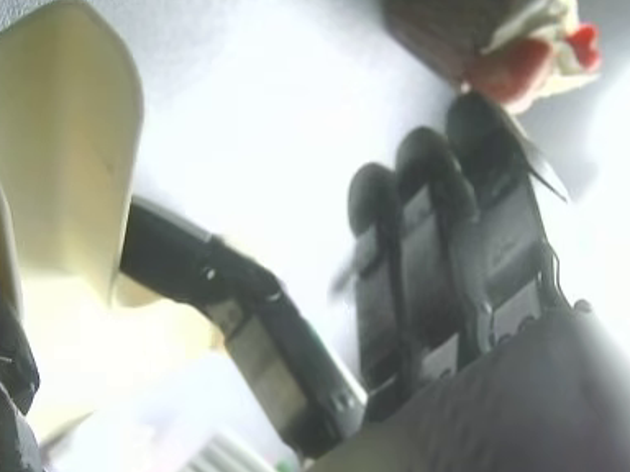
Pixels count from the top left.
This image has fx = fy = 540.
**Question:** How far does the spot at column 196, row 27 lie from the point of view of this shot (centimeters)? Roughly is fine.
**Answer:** 18

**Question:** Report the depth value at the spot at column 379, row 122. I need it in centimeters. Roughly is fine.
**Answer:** 29

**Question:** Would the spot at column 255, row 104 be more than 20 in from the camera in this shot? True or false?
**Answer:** False

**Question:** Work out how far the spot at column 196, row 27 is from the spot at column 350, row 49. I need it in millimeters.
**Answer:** 77

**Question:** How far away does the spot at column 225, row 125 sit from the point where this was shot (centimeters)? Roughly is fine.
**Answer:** 21

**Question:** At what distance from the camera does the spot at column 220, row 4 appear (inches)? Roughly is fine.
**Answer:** 7

